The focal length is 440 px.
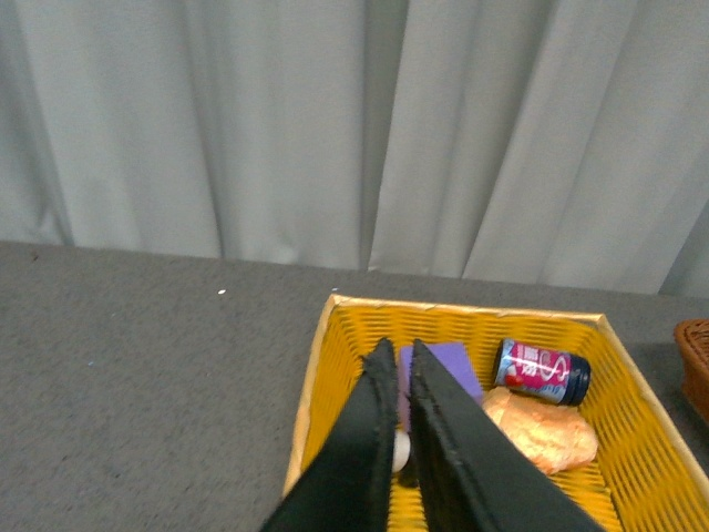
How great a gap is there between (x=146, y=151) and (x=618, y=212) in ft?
1.825

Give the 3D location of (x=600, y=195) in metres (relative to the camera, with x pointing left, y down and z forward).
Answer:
(-0.289, -0.090, 0.513)

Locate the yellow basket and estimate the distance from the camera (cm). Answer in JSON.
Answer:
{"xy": [322, 365], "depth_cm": 38.6}

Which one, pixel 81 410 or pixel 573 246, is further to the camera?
pixel 573 246

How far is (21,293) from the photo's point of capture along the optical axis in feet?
1.718

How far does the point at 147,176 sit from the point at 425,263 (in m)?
0.359

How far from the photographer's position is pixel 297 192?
526mm

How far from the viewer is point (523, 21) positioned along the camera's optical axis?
1.358 feet

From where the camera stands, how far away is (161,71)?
17.81 inches

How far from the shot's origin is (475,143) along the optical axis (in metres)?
0.483

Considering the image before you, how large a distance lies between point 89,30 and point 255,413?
1.346ft

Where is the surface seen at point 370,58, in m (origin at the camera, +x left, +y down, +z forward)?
(-0.017, -0.217, 0.446)

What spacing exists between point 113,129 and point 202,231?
0.152m

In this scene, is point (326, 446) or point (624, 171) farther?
point (624, 171)

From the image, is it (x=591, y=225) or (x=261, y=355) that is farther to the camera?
(x=591, y=225)

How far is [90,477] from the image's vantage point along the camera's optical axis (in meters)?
0.353

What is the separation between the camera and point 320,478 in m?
0.061

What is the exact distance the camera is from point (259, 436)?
389 mm
